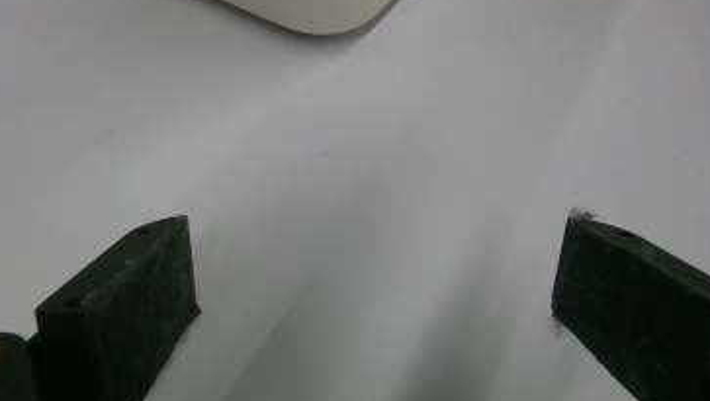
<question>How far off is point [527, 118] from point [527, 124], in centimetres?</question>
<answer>0.3 cm.</answer>
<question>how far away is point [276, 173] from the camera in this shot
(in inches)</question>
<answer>6.0 in.</answer>
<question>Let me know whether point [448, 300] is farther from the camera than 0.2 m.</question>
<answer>No.</answer>
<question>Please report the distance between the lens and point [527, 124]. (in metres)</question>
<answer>0.174 m.</answer>
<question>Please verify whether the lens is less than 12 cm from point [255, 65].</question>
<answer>No.</answer>
